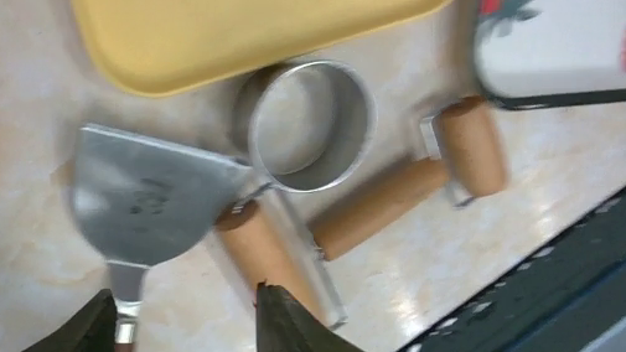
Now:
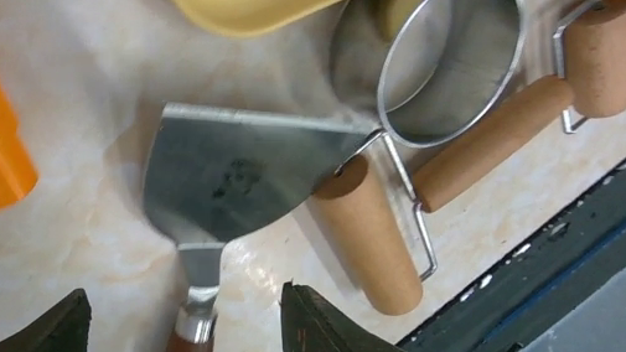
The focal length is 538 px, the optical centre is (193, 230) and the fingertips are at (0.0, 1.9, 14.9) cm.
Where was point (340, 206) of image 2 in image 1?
[236, 237]
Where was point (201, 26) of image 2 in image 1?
[118, 86]
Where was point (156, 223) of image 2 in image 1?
[88, 237]
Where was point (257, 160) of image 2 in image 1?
[161, 180]
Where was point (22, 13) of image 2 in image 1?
out of view
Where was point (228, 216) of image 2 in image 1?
[147, 234]
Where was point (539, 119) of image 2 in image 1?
[419, 190]
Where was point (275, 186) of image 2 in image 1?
[180, 209]
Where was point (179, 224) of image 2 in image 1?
[105, 239]
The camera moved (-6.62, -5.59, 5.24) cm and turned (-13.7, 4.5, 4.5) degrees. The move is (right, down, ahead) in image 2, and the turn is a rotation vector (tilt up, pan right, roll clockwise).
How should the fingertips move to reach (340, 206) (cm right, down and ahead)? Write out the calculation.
In image 1: (236, 237)
Lens distortion: small
Corrected for the turn = (236, 237) rotated by (13.7, -4.5, -4.5) degrees = (189, 105)
Parallax in x = 189 - 340 = -151 px
Pixels from centre = 189 - 193 = -4 px
Depth = (focal length * move right - pixels from centre * move ahead) / parallax = (538 * (-6.62) - (-4) * 5.24) / (-151) = (-3561.56 - (-20.96)) / (-151) = -3540.6 / (-151) = 23.4 cm
Right of the camera = (x - centre x) * depth / focal length = (340 - 193) * 23.4 / 538 = 6.4 cm
Down from the camera = (y - centre y) * depth / focal length = (206 - 230) * 23.4 / 538 = -1.0 cm
Offset = (right, down, depth) - fingertips = (6.4, -1.0, 23.4) - (0.0, 1.9, 14.9) = (6.4, -2.9, 8.5) cm
If I closed now, would that point be between the fingertips? no
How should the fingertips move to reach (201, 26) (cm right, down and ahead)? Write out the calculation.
In image 1: (118, 86)
Lens distortion: small
Corrected for the turn = (118, 86) rotated by (13.7, -4.5, -4.5) degrees = (46, -59)
Parallax in x = 46 - 201 = -155 px
Pixels from centre = 46 - 193 = -147 px
Depth = (focal length * move right - pixels from centre * move ahead) / parallax = (538 * (-6.62) - (-147) * 5.24) / (-155) = (-3561.56 - (-770.28)) / (-155) = -2791.28 / (-155) = 18.0 cm
Right of the camera = (x - centre x) * depth / focal length = (201 - 193) * 18.0 / 538 = 0.3 cm
Down from the camera = (y - centre y) * depth / focal length = (26 - 230) * 18.0 / 538 = -6.8 cm
Offset = (right, down, depth) - fingertips = (0.3, -6.8, 18.0) - (0.0, 1.9, 14.9) = (0.3, -8.7, 3.1) cm
If I closed now, would that point be between the fingertips? no
